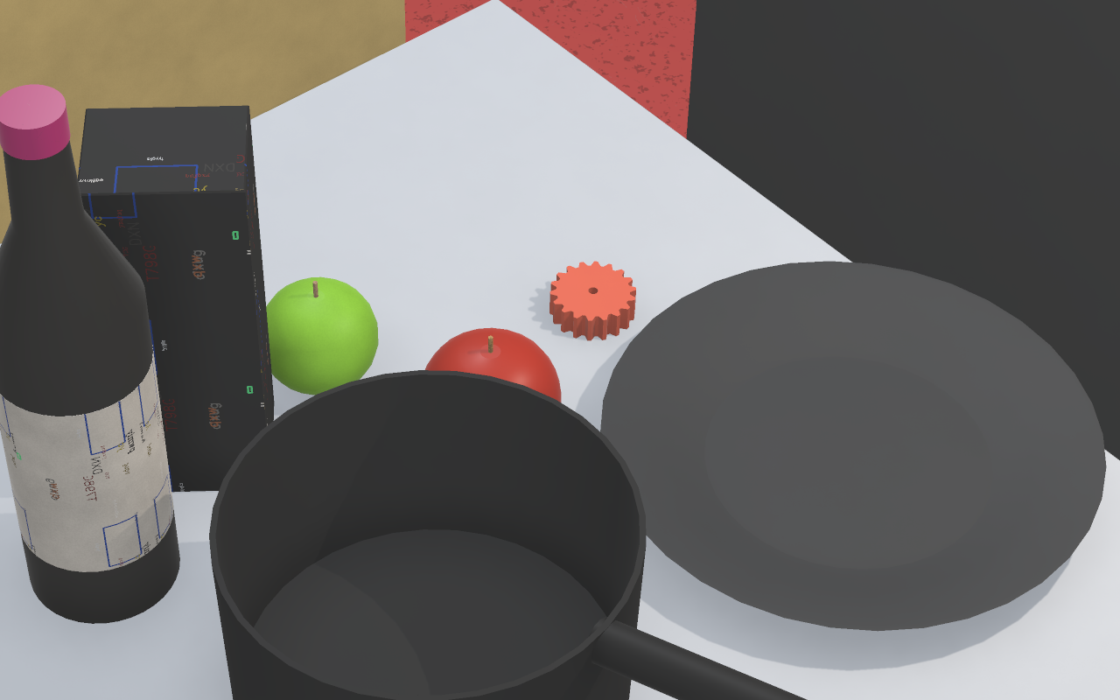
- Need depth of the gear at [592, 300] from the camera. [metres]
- 1.40 m.
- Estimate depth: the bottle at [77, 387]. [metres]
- 1.14 m.
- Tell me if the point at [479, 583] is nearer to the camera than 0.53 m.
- No.
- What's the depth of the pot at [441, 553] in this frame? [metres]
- 1.29 m.
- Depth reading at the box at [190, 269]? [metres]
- 1.21 m.
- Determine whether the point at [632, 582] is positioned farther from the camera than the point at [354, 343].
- No.
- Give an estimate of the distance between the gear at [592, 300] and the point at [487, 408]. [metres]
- 0.19 m.
